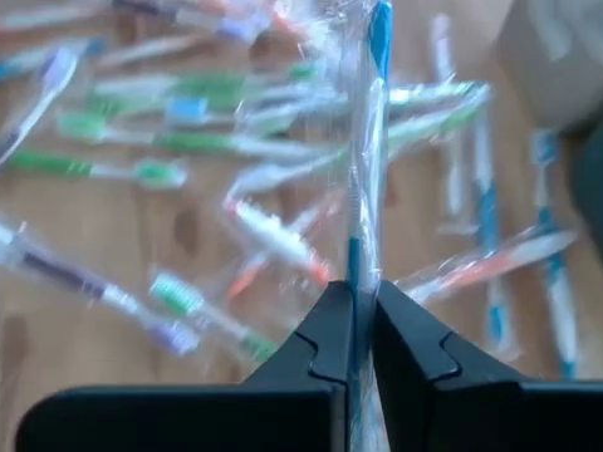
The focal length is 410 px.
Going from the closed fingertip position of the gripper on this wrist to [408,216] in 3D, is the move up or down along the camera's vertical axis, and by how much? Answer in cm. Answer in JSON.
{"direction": "up", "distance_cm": 2.5}

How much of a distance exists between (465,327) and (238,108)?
0.225 meters

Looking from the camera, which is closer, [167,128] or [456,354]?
[456,354]

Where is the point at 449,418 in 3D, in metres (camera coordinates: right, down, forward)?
(0.019, 0.025, 0.051)

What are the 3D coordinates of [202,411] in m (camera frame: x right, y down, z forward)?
(-0.008, 0.016, 0.034)

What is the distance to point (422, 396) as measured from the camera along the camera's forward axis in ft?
0.199

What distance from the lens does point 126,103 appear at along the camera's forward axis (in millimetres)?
311

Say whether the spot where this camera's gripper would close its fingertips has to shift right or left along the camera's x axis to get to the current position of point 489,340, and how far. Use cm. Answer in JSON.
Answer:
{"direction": "right", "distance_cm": 10.3}

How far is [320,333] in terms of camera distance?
0.242ft

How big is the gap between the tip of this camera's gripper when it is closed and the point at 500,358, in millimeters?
187

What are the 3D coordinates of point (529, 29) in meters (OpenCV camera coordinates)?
(0.183, -0.158, 0.314)

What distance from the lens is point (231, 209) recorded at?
28.4cm

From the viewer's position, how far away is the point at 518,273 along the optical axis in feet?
0.897

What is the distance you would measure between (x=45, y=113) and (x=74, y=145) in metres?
0.033

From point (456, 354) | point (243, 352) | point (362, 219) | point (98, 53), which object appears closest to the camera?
point (456, 354)

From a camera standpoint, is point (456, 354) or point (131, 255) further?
point (131, 255)

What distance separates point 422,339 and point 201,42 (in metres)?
0.332

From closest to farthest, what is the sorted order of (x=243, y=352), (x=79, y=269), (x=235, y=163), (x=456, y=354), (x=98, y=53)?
(x=456, y=354), (x=243, y=352), (x=79, y=269), (x=235, y=163), (x=98, y=53)

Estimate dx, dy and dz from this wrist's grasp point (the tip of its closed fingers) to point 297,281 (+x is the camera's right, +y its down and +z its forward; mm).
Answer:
(-20, 17, 155)

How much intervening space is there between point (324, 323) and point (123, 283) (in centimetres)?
21.9

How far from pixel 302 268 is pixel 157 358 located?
10.2 centimetres

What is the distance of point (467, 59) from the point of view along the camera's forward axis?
35.2 cm

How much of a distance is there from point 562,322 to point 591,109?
0.157m

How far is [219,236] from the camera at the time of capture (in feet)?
0.910

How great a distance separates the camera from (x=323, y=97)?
313 mm

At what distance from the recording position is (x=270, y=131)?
302mm
